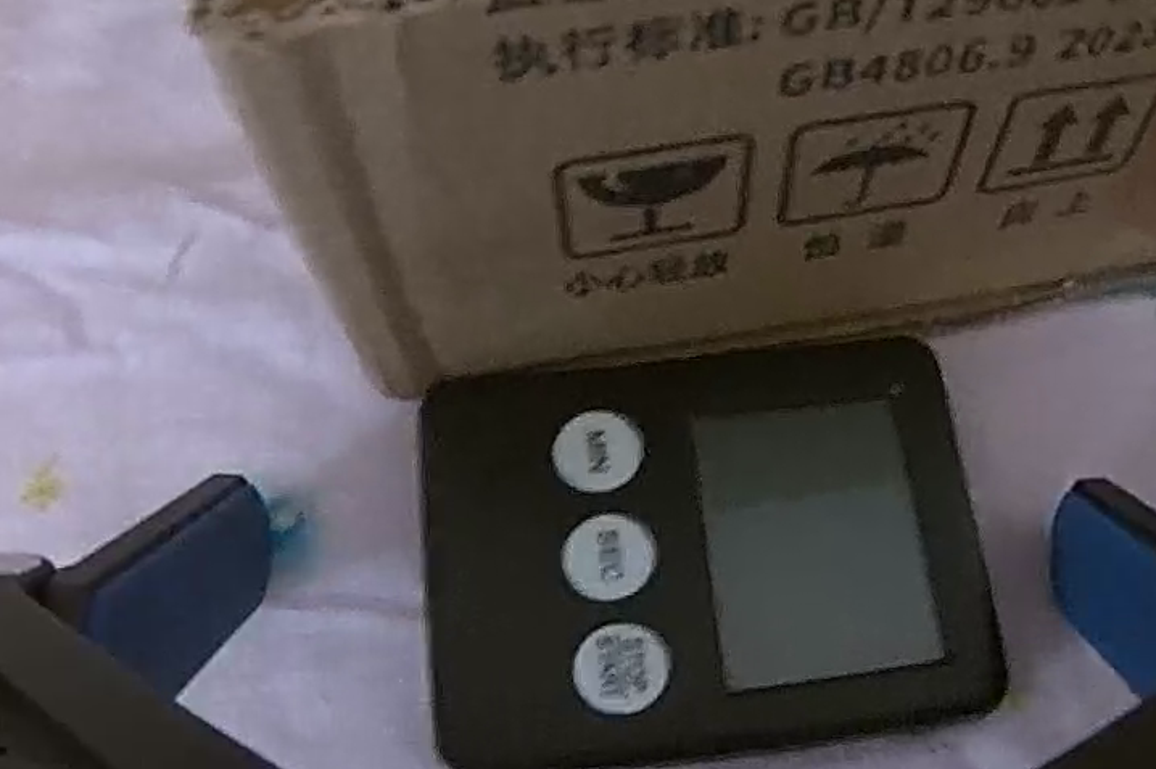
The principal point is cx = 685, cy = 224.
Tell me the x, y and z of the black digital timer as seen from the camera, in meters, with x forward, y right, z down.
0.139, 0.009, 0.041
